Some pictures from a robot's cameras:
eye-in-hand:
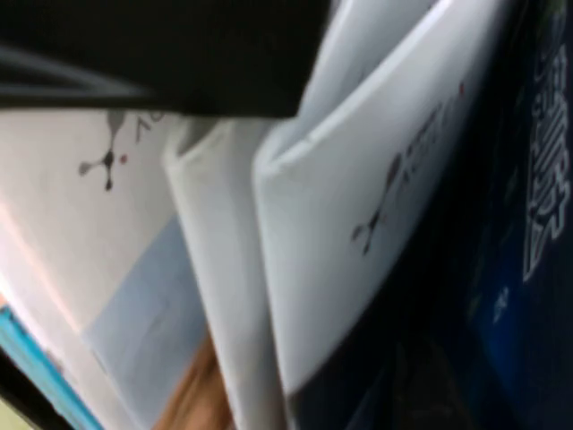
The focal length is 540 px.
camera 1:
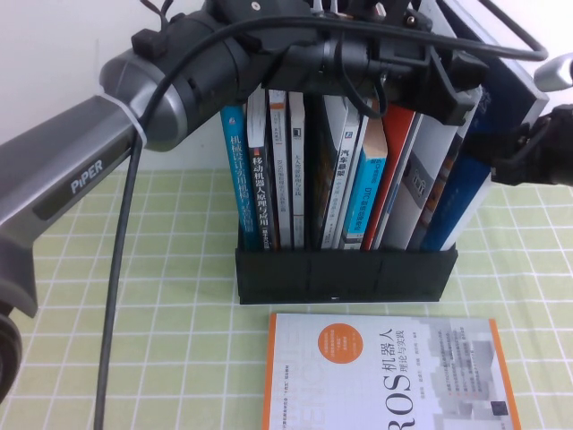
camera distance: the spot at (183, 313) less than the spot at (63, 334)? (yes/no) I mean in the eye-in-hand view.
no
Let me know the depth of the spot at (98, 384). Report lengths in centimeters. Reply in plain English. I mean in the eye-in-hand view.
The spot at (98, 384) appears at a camera distance of 13.6 centimeters.
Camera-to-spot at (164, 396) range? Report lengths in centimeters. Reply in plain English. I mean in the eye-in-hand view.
Along the camera's viewing axis, the spot at (164, 396) is 17.1 centimeters out.
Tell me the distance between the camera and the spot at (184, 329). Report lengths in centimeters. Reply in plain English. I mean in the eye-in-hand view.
From the lens, the spot at (184, 329) is about 16.6 centimeters away.
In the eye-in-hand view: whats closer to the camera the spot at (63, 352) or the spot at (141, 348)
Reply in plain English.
Comparing how far the spot at (63, 352) and the spot at (141, 348) are from the camera, the nearer is the spot at (63, 352).
